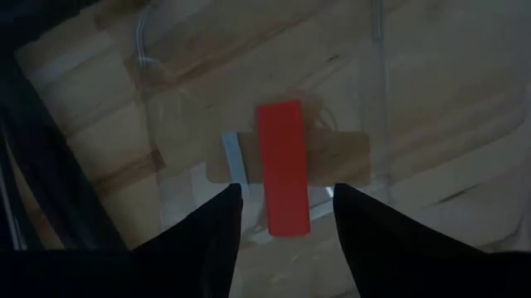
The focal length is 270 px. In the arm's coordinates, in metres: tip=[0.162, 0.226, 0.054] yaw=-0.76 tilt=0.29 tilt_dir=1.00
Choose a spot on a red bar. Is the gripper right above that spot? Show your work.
Red bar: pixel (283, 178)
Going straight down, the gripper lands at: (289, 179)
Offset right in the picture ≈ -0.004 m
Offset up in the picture ≈ 0.000 m
Picture right, in the arm's axes = (cos(yaw), sin(yaw)) = (cos(-0.76), sin(-0.76)) = (0.725, -0.689)
Picture up, in the arm's axes = (-sin(yaw), cos(yaw)) = (0.689, 0.725)
Move = offset right × picture right + offset up × picture up = -0.004 × (0.725, -0.689) + 0.000 × (0.689, 0.725) = (-0.003, 0.003) m
New position = tip + move = (0.162, 0.226) + (-0.003, 0.003) = (0.159, 0.229) m
Length of the move = √((-0.003)² + 0.003²) = 0.004 m
Lined up (within 0.02 m)? 0.004 < 0.02, so yes
